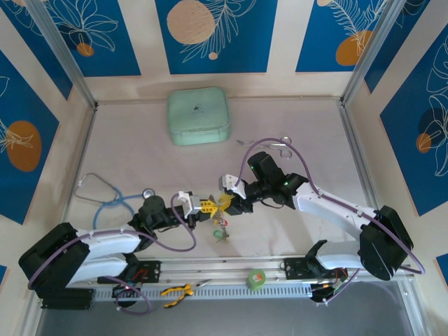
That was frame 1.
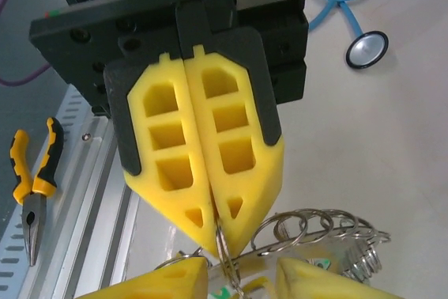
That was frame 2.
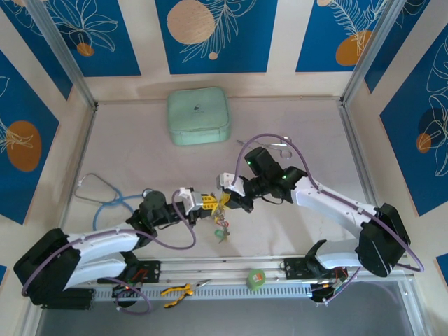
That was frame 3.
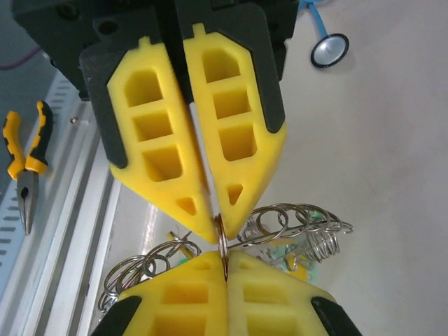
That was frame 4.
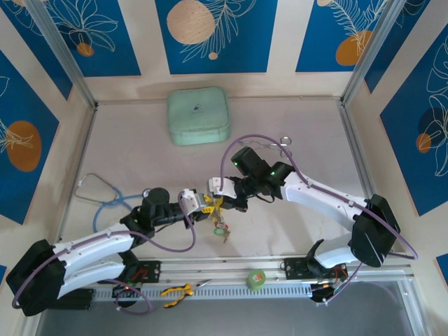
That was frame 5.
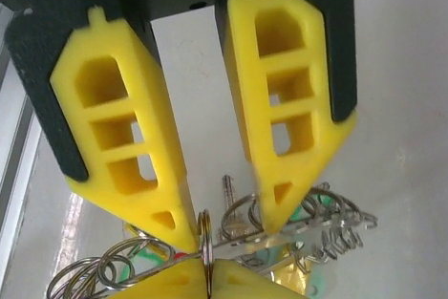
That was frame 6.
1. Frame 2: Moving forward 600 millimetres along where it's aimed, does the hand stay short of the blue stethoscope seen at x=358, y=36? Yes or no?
No
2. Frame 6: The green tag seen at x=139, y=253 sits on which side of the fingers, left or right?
Left, that's it.
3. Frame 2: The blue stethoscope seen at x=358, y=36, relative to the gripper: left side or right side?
Right, no doubt.
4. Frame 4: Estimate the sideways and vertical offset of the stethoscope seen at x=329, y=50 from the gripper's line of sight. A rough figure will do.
Needs 124 millimetres right and 51 millimetres up to point at the stethoscope seen at x=329, y=50.
